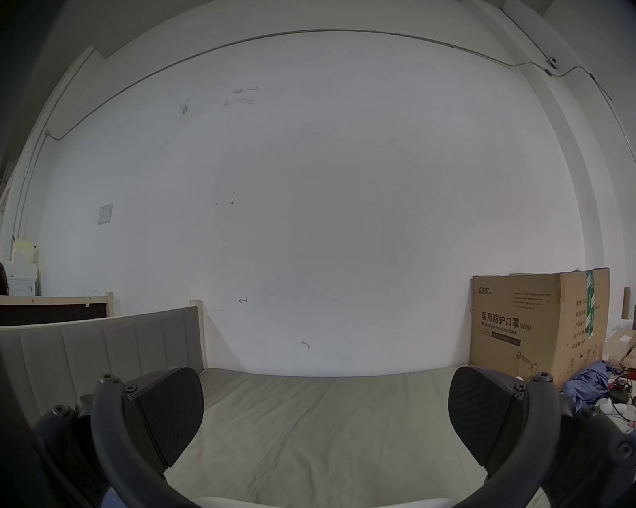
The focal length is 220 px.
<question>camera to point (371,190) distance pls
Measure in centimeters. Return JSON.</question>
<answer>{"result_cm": 115.5}</answer>
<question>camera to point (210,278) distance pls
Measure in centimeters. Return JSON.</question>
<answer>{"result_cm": 116.8}</answer>
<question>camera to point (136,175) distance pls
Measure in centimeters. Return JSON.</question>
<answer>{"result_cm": 131.7}</answer>
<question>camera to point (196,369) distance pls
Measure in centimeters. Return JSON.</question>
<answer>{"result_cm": 96.3}</answer>
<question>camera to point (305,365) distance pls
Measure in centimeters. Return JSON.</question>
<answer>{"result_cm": 107.1}</answer>
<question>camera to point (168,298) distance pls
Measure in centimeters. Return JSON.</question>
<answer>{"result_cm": 117.3}</answer>
